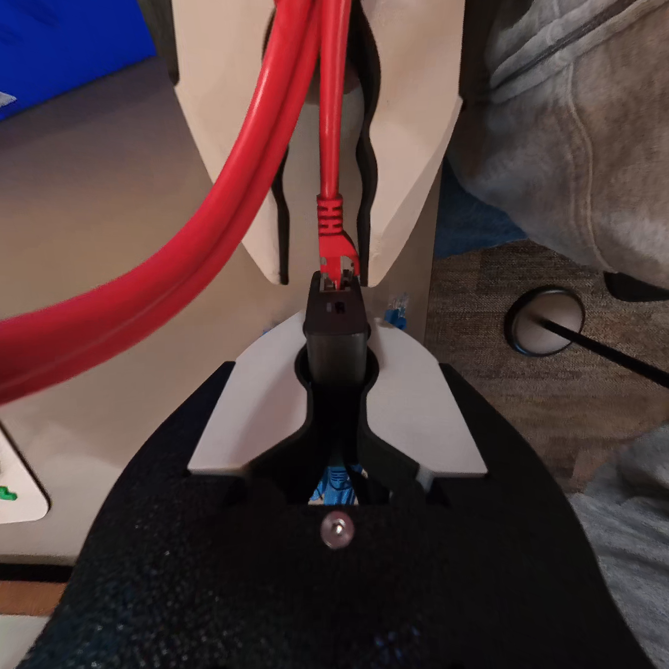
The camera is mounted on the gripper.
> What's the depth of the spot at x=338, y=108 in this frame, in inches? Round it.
3 in from the camera.
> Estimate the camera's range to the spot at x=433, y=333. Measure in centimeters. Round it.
It's about 98 cm away.
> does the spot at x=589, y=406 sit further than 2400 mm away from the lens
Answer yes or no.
No
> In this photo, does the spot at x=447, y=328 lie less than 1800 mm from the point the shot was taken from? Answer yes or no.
Yes
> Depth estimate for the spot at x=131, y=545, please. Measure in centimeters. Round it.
Roughly 5 cm.
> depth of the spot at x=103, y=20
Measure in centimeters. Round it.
Approximately 14 cm.
